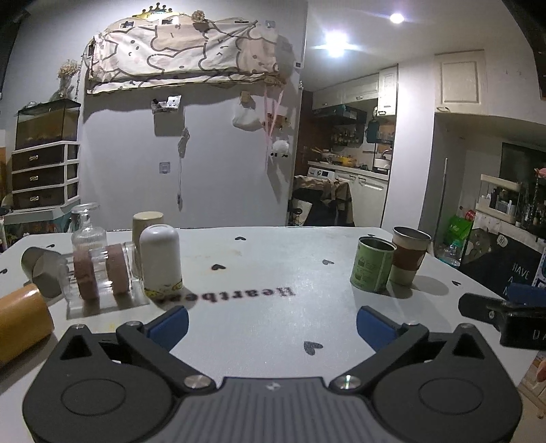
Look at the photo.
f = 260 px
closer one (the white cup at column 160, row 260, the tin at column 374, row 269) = white cup
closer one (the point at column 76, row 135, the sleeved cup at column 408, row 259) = sleeved cup at column 408, row 259
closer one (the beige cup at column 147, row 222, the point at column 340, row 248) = beige cup at column 147, row 222
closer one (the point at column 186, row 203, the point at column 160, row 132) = point at column 160, row 132
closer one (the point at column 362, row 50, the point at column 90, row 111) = point at column 90, row 111
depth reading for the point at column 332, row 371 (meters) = 0.255
